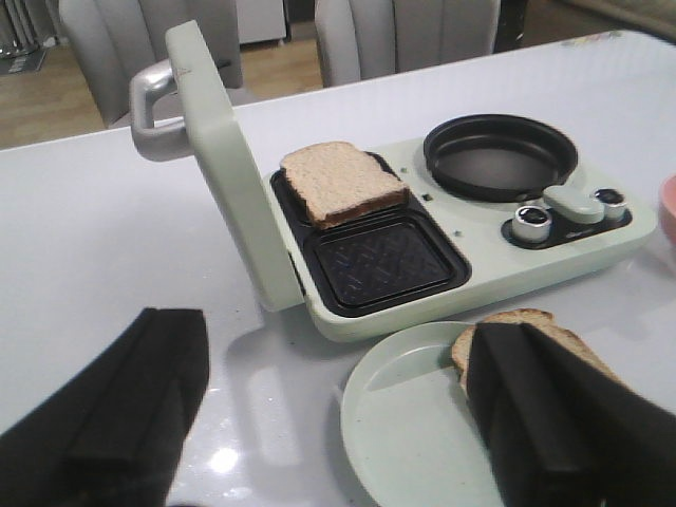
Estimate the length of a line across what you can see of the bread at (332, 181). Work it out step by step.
Actual size ≈ 10.0 cm
Edges: (296, 195), (380, 165)
Apparent size = √((380 − 296)² + (195 − 165)²) = 89 px
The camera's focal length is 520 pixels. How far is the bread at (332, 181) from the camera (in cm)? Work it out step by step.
Distance from the camera = focal length × actual size / apparent size = 520 × 10.0 / 89 = 58.4 cm
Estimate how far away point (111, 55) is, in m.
1.490
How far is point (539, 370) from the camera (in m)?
0.091
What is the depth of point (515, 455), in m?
0.082
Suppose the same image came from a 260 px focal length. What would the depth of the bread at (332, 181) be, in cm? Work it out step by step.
Distance from the camera = focal length × actual size / apparent size = 260 × 10.0 / 89 = 29.2 cm
